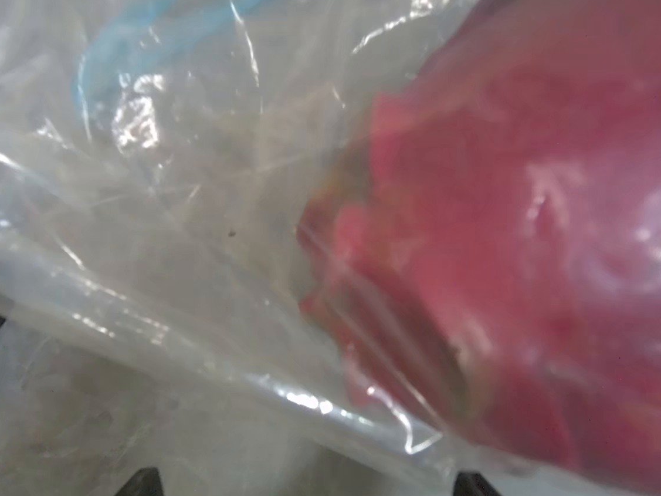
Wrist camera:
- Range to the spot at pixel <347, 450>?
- 13.2 centimeters
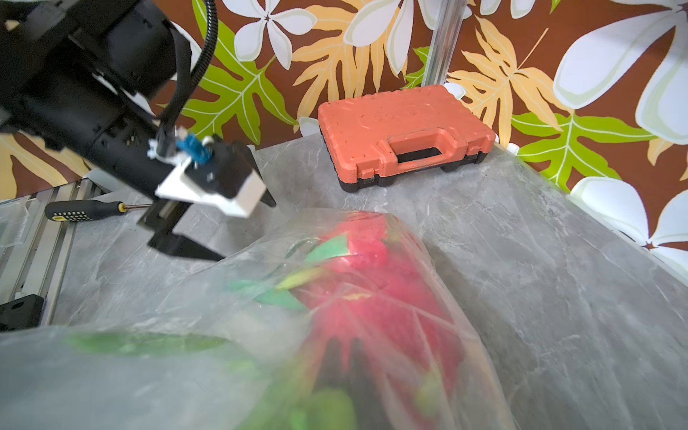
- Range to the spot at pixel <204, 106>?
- 42.5 centimeters
